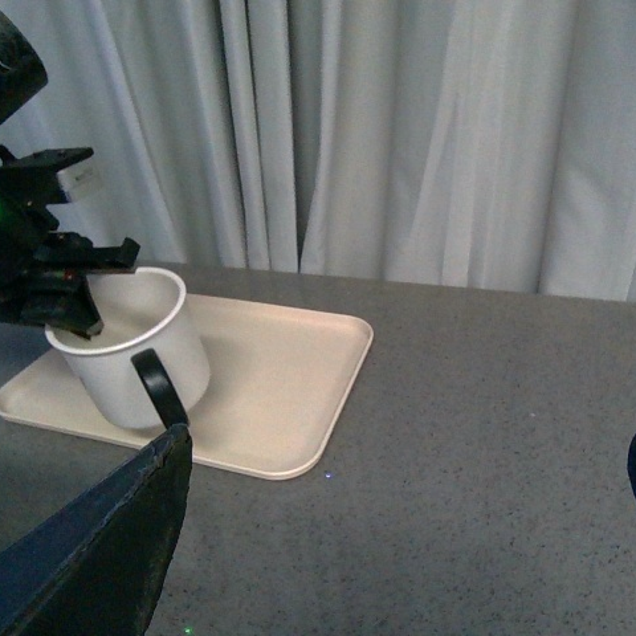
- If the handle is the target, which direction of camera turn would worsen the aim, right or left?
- right
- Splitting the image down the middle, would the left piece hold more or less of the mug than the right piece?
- more
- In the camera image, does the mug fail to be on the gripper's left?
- no
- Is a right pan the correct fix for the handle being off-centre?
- no
